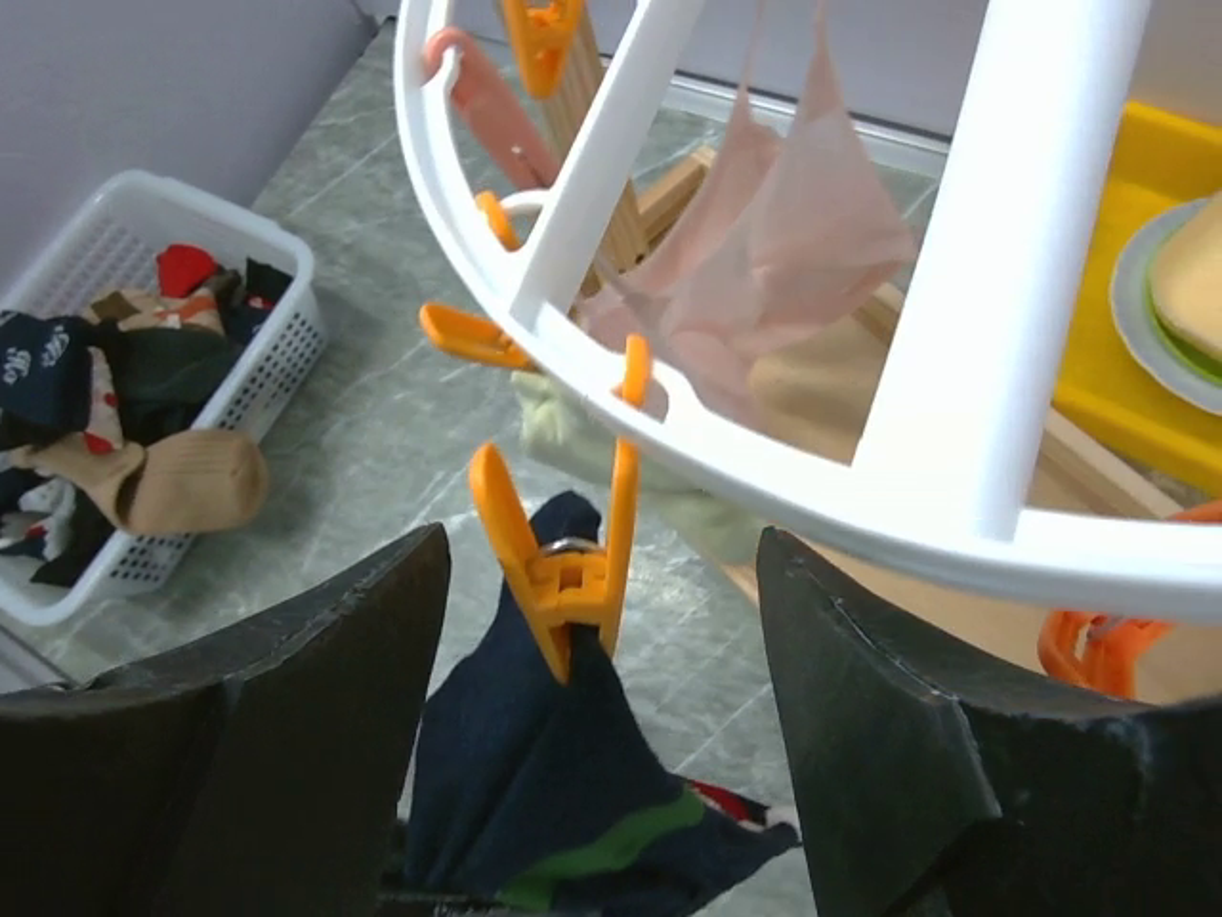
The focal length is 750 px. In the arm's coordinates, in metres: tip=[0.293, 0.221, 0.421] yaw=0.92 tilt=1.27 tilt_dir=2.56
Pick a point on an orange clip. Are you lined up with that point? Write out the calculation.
Orange clip: pixel (569, 600)
Where the gripper would land if lowered straight down: (739, 698)
Offset right in the image ≈ -0.007 m
Offset up in the image ≈ -0.009 m, ignoring height (the point only appears above the landing spot because of the viewpoint)
Image right, in the arm's axes = (cos(yaw), sin(yaw)) = (cos(0.92), sin(0.92)) = (0.606, 0.796)
Image up, in the arm's axes = (-sin(yaw), cos(yaw)) = (-0.796, 0.606)
Move = offset right · image right + offset up · image up = -0.007 · (0.606, 0.796) + (-0.009) · (-0.796, 0.606) = (0.003, -0.011) m
Goal = tip + move = (0.293, 0.221) + (0.003, -0.011) = (0.296, 0.210) m
Length of the move = √(0.003² + (-0.011)²) = 0.011 m
Lined up (within 0.02 m)? 0.011 < 0.02, so yes
